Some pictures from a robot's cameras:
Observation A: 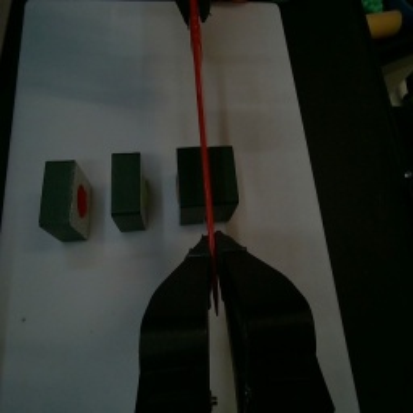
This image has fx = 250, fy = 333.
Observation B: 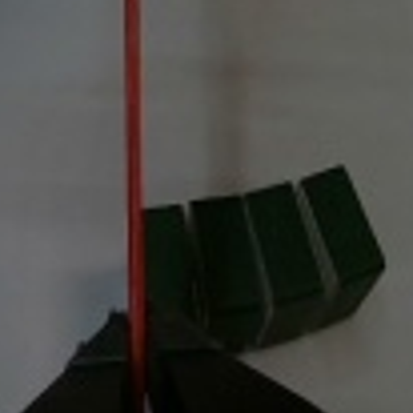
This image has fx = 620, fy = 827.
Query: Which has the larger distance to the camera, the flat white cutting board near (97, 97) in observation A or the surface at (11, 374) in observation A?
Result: the flat white cutting board near (97, 97) in observation A
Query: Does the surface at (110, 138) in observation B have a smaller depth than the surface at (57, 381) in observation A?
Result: no
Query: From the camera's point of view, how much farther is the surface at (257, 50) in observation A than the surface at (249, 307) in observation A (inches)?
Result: 7.5 inches
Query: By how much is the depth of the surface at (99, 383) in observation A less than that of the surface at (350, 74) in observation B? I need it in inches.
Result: 5.7 inches
